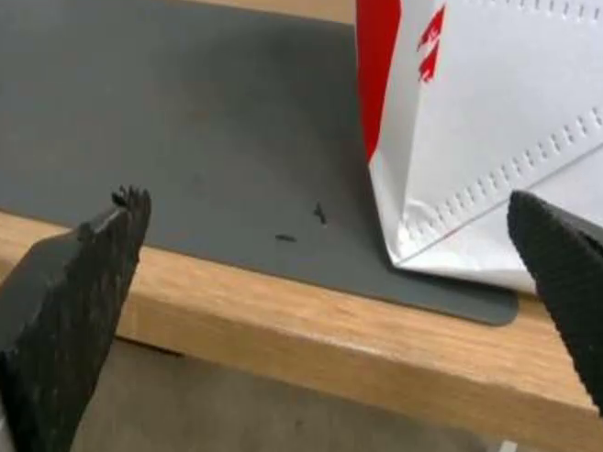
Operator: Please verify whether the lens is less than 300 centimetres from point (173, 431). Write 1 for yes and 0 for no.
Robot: 1
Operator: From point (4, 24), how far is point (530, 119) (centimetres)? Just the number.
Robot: 51.8
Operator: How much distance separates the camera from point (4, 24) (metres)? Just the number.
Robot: 0.471
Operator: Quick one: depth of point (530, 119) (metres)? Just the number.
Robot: 0.207
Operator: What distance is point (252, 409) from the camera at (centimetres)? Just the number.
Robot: 119.6
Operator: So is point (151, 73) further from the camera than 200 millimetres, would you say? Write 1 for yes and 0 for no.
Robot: 1
